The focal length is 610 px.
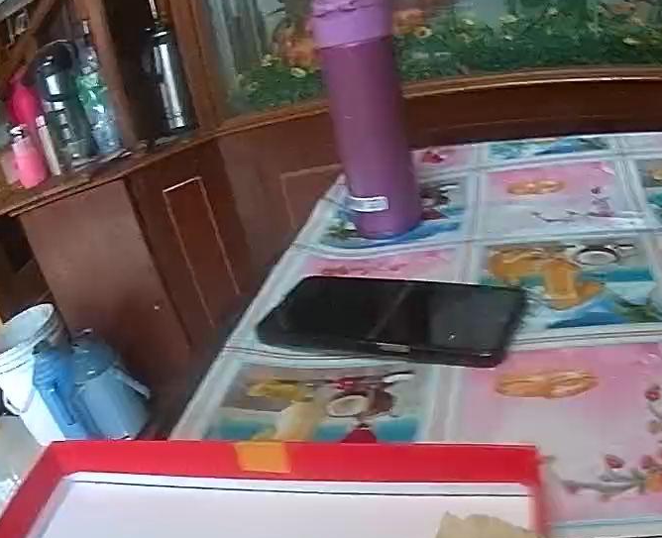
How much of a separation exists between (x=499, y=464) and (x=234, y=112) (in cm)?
138.7

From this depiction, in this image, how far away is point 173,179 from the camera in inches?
58.02

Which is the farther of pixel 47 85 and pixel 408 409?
pixel 47 85

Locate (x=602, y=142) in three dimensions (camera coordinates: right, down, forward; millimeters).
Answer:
(267, -141, 576)

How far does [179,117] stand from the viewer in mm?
1577

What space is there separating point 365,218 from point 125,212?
1076mm

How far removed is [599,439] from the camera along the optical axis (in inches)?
10.12

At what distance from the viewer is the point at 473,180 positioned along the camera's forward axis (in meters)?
0.589

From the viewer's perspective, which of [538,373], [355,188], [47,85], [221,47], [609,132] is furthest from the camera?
[47,85]

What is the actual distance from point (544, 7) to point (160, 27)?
0.945 m

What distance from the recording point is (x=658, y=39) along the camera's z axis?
3.779 feet

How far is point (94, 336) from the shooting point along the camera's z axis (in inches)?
62.31

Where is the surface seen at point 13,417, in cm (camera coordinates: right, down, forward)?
(-122.2, 46.2, 202.8)

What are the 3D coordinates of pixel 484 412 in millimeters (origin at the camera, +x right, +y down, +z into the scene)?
(77, 73, 296)

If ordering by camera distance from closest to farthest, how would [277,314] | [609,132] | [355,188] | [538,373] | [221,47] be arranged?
1. [538,373]
2. [277,314]
3. [355,188]
4. [609,132]
5. [221,47]

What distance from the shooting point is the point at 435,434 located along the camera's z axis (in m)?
0.293

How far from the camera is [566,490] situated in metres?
0.236

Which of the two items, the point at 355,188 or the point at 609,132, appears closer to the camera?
the point at 355,188

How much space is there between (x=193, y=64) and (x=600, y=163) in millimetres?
1139

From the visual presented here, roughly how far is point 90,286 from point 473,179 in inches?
51.47

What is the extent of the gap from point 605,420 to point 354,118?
32.2 cm

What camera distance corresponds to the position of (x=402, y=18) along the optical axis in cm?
130.5

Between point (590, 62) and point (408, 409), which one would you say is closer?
point (408, 409)
